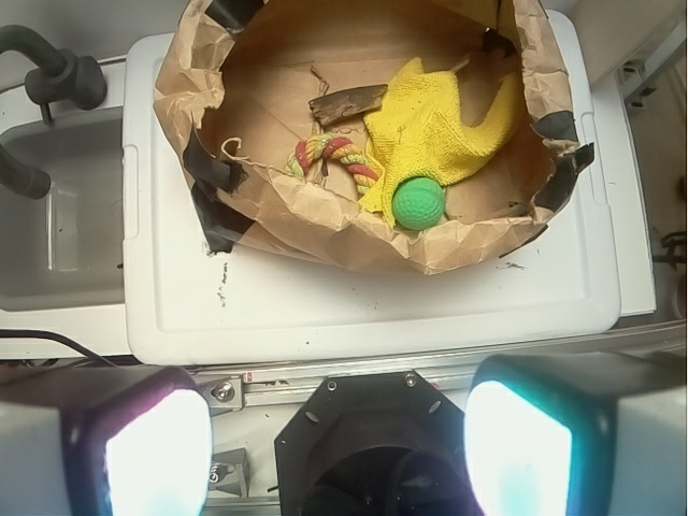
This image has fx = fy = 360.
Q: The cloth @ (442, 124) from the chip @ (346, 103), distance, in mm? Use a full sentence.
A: In the real scene, the cloth @ (442, 124) and the chip @ (346, 103) are separated by 76 millimetres, point to point.
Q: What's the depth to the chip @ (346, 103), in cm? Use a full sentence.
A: The z-distance from the camera to the chip @ (346, 103) is 27.5 centimetres.
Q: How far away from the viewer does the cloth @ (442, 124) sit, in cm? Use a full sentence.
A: The range from the camera to the cloth @ (442, 124) is 25.1 centimetres.
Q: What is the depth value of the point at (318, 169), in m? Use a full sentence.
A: In camera coordinates, the point at (318, 169) has a depth of 0.276 metres.
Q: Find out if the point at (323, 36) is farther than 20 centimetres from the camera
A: yes
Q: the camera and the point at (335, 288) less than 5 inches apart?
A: no
